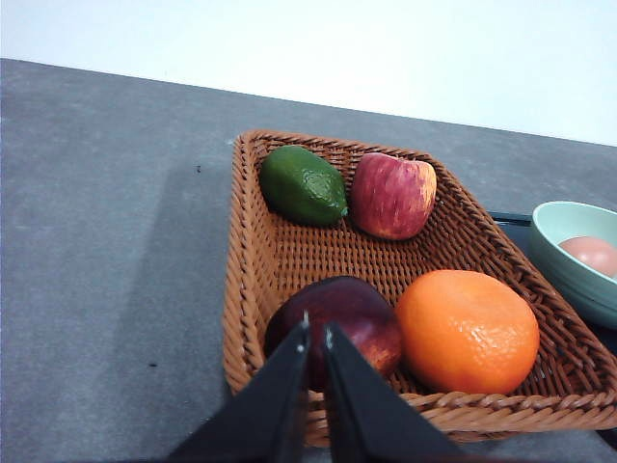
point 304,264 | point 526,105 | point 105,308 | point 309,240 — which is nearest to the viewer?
point 105,308

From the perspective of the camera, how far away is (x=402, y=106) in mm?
758

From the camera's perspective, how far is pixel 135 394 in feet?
0.746

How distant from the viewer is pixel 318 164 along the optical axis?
0.360 metres

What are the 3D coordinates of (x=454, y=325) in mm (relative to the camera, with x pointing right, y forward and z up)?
(67, 221, -48)

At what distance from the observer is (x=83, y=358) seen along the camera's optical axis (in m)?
0.239

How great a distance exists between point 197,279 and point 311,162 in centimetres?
13.0

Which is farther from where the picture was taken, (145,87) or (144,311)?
(145,87)

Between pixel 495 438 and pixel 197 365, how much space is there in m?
0.169

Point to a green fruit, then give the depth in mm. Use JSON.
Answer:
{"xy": [303, 183], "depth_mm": 348}

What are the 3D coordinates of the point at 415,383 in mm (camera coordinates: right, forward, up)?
(54, 250, -87)

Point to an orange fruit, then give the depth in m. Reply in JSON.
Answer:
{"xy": [468, 332], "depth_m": 0.218}

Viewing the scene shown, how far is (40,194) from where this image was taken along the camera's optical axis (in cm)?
36.0

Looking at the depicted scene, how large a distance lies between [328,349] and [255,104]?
61.1cm

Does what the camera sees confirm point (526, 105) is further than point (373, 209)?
Yes

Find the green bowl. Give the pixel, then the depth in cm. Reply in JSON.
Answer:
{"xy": [574, 262], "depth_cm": 31.5}

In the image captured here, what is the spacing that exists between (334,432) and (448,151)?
23.83 inches

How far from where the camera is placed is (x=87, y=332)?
0.254 meters

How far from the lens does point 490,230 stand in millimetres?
325

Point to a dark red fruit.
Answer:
(340,320)

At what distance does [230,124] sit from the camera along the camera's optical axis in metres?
0.574

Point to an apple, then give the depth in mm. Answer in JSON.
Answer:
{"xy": [393, 196], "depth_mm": 340}

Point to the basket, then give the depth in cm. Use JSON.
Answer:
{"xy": [245, 288], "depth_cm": 21.6}
